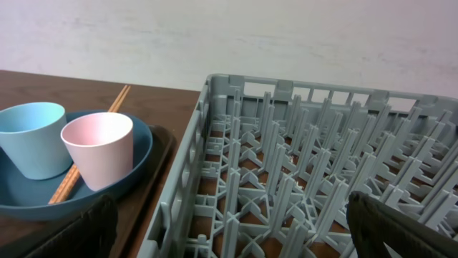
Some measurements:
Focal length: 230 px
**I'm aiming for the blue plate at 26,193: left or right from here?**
Relative to the gripper, the blue plate at 26,193 is on the left.

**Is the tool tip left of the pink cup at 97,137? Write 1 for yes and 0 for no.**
0

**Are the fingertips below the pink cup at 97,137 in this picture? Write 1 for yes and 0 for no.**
1.

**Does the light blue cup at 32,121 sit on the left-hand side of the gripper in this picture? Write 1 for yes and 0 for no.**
1

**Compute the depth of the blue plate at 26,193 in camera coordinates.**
The blue plate at 26,193 appears at a camera distance of 0.285 m.

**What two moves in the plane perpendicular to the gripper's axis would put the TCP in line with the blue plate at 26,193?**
Aligning the claw with the blue plate at 26,193 in the gripper frame takes 0.250 m left and 0.122 m down.

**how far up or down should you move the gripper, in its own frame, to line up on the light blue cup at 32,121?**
For the arm to point straight at the light blue cup at 32,121, its up/down shift in the gripper's frame is 0.050 m down.

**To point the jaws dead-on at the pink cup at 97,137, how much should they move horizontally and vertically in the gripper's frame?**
To line the gripper up with the pink cup at 97,137 in its own frame, it should move 0.172 m left and 0.067 m down.

